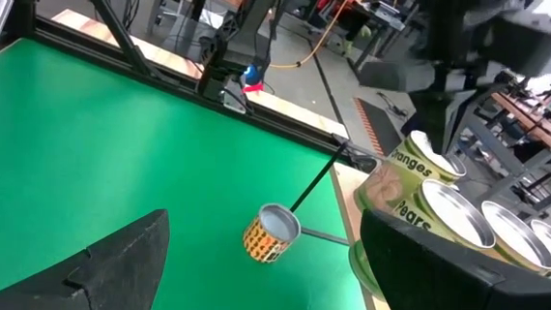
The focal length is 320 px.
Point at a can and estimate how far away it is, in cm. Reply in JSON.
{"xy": [272, 232], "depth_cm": 42.2}
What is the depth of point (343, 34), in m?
4.446
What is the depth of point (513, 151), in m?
2.928
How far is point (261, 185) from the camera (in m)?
0.571
